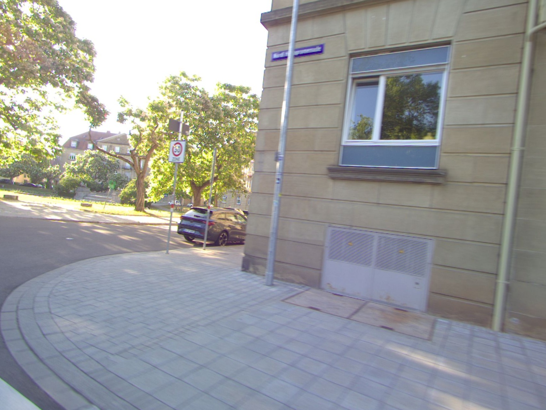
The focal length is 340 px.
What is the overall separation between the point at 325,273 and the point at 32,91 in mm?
26534

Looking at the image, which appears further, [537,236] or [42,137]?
[42,137]

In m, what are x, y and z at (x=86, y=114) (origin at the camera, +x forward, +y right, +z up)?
(23.06, -12.66, 5.92)

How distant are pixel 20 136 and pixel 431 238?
1281 inches

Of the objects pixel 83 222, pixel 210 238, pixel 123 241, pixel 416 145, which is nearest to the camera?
pixel 416 145

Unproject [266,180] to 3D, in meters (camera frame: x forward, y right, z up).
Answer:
(7.37, -0.15, 0.51)

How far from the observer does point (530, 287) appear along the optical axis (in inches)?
195

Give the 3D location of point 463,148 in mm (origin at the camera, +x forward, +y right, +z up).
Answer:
(5528, 3121, 884)

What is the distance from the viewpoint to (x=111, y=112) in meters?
24.5

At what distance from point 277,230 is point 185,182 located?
3257cm

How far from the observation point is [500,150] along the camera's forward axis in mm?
5281

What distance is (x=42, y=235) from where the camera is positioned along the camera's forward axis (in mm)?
9816

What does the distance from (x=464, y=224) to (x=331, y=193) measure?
235cm

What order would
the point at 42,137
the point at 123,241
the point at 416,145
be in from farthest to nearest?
1. the point at 42,137
2. the point at 123,241
3. the point at 416,145

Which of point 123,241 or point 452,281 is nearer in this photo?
point 452,281

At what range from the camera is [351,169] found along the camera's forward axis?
6272mm

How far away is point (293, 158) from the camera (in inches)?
278

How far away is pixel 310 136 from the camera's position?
691 cm

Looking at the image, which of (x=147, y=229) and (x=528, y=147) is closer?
(x=528, y=147)

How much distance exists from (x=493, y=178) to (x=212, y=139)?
30.4 meters

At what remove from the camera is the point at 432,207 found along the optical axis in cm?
572

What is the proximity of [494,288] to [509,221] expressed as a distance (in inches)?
39.7

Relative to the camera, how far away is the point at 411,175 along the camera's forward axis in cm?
580
